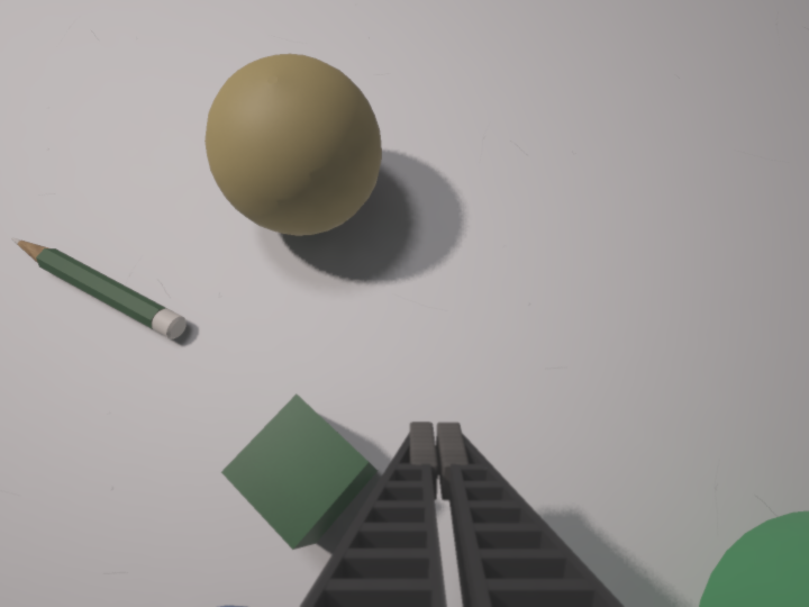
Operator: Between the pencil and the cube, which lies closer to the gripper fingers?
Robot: The cube.
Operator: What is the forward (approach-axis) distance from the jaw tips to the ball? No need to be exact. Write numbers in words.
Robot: Two inches.
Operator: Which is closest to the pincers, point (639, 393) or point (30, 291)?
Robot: Point (639, 393).
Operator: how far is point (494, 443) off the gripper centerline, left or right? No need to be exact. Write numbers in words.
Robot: One inch to the right.
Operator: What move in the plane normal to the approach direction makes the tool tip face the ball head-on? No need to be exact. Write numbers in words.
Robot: Two inches to the left, then three inches up.
